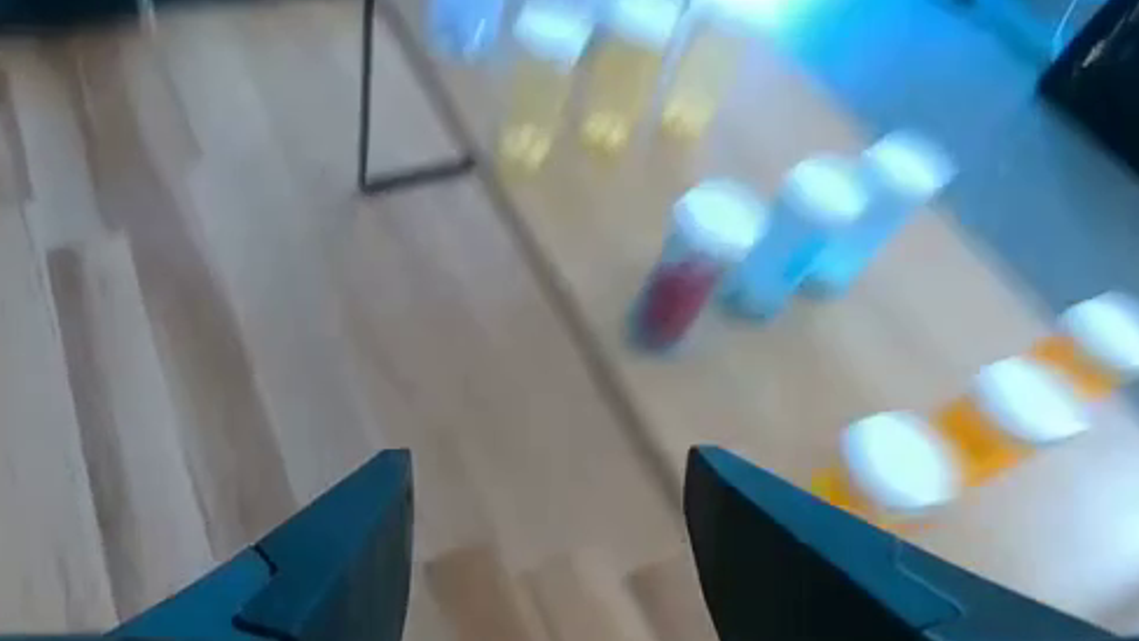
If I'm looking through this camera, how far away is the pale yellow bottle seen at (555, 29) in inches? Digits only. 10.8
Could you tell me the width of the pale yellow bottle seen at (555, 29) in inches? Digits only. 0.9
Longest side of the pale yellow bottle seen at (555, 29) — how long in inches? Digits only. 2.7
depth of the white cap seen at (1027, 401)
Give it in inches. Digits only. 8.1
